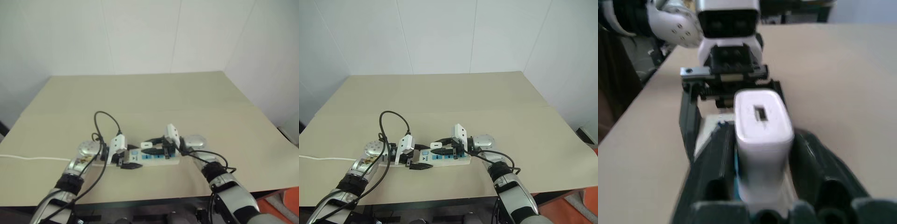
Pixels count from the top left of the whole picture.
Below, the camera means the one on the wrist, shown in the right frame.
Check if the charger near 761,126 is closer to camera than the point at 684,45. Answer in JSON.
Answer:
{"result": true}
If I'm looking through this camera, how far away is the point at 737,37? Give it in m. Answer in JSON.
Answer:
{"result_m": 0.164}
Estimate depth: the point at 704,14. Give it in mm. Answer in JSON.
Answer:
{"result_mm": 127}
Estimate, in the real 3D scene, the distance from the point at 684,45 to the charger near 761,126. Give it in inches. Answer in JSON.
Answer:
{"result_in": 8.2}
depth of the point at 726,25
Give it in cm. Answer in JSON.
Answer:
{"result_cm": 14.2}
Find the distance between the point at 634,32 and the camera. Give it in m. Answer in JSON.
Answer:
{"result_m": 0.235}
